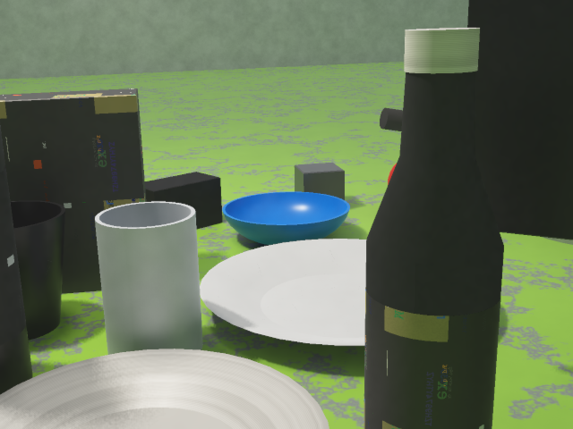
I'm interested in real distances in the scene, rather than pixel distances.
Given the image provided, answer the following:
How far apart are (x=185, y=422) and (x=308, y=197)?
44.8 cm

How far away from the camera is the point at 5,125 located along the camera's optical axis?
583 mm

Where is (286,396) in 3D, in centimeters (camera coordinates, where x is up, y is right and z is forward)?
(-10.9, 0.0, 41.9)

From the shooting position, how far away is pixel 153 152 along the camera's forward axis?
1317 millimetres

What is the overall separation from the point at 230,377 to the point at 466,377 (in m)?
0.185

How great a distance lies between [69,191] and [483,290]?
417 millimetres

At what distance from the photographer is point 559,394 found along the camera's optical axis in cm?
45.5

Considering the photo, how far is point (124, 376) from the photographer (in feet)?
1.485

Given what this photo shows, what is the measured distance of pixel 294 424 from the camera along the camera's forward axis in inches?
15.57

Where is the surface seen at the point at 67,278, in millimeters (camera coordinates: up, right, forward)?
(-59, -200, 628)

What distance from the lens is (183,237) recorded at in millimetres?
480

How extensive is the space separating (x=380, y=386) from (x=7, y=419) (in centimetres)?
22.5

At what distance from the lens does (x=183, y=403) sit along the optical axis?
1.433 feet

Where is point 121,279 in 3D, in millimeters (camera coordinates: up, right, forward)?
(-45, -114, 474)

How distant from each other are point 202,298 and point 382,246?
282 mm

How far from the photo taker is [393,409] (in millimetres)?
316

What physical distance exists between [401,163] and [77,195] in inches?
15.18

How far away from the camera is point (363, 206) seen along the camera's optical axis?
2.970 feet
